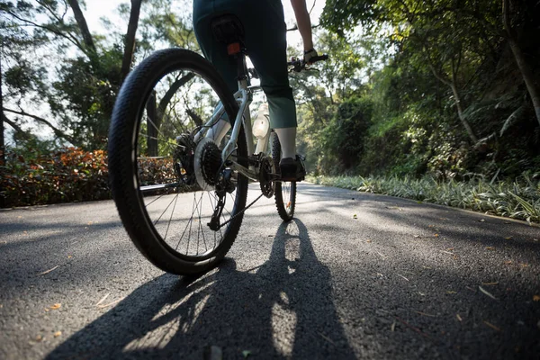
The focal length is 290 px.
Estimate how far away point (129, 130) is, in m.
0.76
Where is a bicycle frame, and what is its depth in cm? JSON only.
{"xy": [236, 130], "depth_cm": 118.2}
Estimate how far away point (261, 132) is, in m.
1.65
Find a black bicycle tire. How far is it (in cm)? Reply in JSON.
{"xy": [128, 167], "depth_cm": 74.6}
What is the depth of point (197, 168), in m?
1.04
